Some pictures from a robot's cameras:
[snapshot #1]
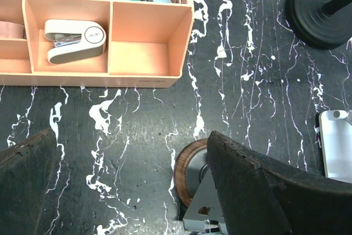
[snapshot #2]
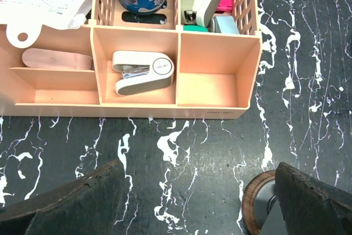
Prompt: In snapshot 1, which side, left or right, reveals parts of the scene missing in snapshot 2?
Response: Right.

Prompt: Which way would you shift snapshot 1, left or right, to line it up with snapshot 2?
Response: Right.

